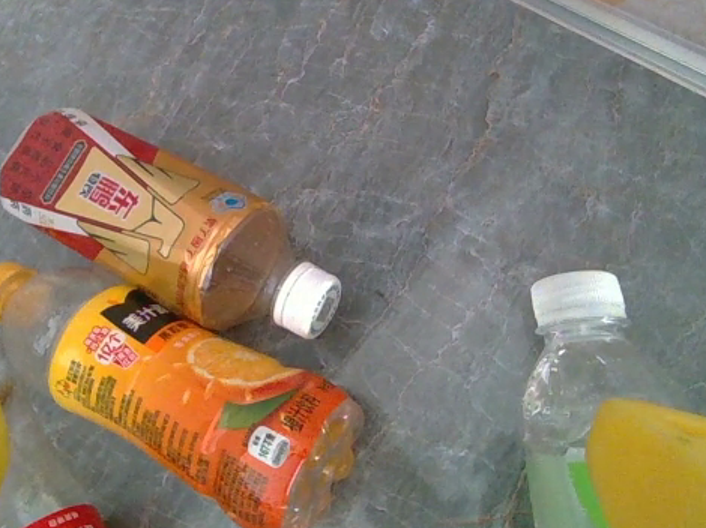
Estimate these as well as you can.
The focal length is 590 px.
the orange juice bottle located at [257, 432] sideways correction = Left 14 mm
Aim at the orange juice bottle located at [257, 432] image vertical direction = Down
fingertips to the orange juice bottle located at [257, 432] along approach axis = 85 mm
